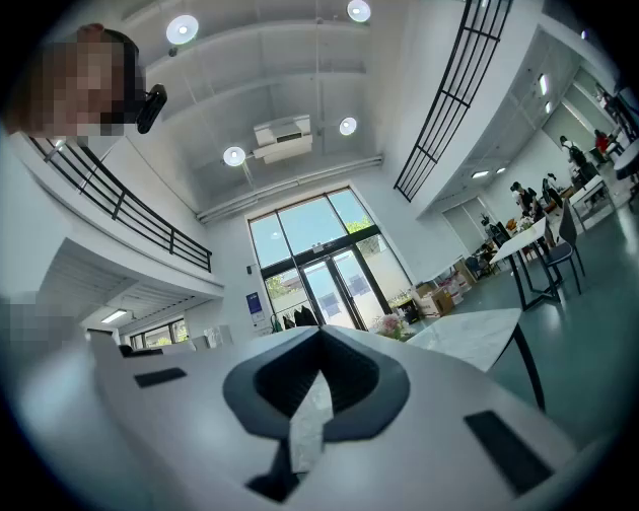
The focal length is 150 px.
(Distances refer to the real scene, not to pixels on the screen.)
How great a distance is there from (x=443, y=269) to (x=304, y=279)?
3.404m

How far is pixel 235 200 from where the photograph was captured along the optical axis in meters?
3.834

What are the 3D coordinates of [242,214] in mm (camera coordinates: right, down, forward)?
(-2281, -1215, 4212)

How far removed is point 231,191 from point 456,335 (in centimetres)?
576.6

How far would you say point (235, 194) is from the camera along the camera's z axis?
431.2cm

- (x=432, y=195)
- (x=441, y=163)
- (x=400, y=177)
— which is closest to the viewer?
(x=441, y=163)

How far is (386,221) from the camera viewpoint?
13.211ft

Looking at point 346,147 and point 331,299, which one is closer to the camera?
point 331,299

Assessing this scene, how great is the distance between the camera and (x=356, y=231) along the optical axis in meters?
4.195

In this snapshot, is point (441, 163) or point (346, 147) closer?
point (441, 163)

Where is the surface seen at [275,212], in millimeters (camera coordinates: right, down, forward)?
(-1367, -1330, 4544)

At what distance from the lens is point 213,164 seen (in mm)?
3549

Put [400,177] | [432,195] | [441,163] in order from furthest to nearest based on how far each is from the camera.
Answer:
[400,177] → [432,195] → [441,163]

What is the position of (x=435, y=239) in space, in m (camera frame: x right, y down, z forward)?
(3.330, -0.442, 3.752)

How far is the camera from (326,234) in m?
4.242

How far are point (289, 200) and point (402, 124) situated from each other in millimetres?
3877

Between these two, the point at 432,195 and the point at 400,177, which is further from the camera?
the point at 400,177

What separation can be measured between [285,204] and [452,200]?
5.933 m

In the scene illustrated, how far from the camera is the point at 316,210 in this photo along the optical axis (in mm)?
4593

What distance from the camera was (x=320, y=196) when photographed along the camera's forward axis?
4.738 meters

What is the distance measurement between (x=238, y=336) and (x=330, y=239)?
3.283 metres

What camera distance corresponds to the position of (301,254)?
3.981 m

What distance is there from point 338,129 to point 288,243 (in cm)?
406.6
